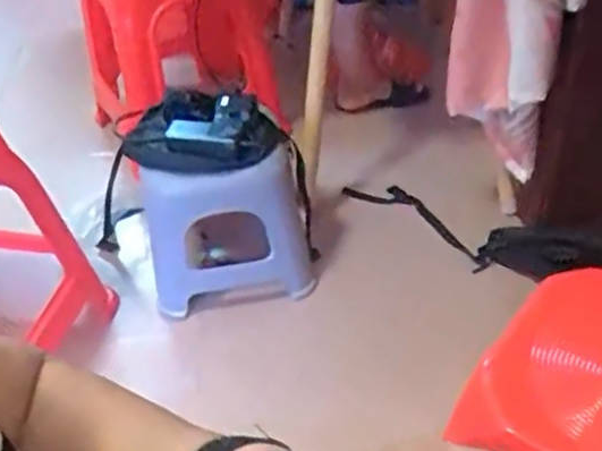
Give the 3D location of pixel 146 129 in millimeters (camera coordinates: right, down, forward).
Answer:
(-274, -170, 1281)

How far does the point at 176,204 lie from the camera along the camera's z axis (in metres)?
1.249

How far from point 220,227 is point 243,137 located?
247mm

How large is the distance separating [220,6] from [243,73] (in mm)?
154

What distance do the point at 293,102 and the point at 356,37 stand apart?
418 millimetres

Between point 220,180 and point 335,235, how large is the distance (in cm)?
37.3

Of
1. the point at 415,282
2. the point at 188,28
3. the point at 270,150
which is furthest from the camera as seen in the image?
the point at 188,28

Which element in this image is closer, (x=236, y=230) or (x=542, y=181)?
(x=236, y=230)

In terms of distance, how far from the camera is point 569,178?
141.6cm

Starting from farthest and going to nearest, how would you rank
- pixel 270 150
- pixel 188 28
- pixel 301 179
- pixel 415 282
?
1. pixel 188 28
2. pixel 415 282
3. pixel 301 179
4. pixel 270 150

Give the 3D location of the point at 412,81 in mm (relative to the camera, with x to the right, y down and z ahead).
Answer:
(296, -384, 1896)

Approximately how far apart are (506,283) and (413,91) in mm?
711

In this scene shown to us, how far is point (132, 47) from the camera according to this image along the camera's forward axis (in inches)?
58.25

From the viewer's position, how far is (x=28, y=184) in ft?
3.731

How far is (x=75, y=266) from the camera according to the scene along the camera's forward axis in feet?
4.212

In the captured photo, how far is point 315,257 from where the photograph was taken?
4.849 ft

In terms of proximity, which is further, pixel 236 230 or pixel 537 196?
pixel 537 196

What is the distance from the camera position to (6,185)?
1134mm

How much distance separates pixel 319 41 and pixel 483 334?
2.153ft

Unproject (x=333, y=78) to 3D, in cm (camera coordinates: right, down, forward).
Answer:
(8.4, -37.3, 181.7)

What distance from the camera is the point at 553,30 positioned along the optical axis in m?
1.091

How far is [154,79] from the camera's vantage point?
1.498 m
